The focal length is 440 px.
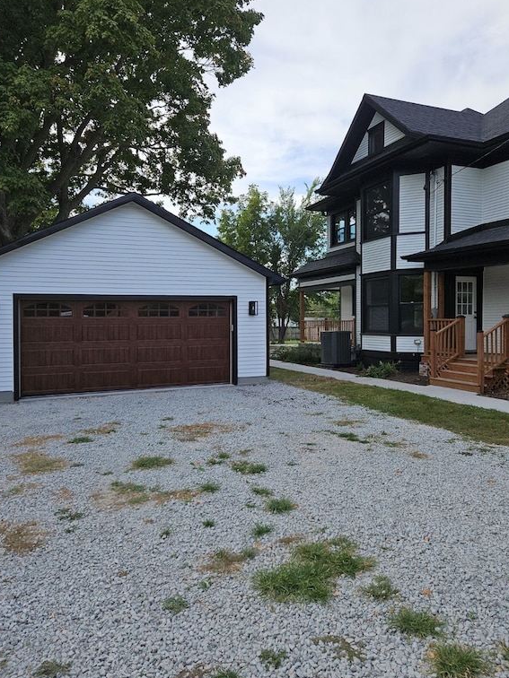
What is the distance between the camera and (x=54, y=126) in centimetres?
1390

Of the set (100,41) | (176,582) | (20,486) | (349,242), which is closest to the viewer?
(176,582)

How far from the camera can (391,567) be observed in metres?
2.83

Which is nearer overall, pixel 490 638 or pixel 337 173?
pixel 490 638

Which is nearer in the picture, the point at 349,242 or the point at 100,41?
the point at 100,41

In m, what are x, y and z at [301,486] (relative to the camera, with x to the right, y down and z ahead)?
(0.44, 1.39, 4.23)

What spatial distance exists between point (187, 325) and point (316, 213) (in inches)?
779

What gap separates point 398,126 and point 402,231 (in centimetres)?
285

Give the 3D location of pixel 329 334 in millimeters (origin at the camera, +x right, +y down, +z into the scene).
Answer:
(2324, -165, 13787)

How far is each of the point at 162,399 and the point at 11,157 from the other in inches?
306

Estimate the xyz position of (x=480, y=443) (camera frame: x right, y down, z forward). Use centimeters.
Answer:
(289, 133, 566)

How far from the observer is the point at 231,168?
15848 mm

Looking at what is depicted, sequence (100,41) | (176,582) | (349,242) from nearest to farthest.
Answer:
1. (176,582)
2. (100,41)
3. (349,242)

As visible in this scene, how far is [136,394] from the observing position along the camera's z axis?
32.2 ft

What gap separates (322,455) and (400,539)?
6.84 feet

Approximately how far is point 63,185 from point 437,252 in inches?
437

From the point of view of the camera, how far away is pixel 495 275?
11.5 meters

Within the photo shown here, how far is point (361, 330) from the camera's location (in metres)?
13.8

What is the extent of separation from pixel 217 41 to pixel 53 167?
688 cm

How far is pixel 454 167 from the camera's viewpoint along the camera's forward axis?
11.5 m

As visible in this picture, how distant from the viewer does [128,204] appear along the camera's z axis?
1005cm

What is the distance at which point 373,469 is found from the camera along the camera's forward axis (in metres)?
4.71

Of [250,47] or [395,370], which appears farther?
[250,47]
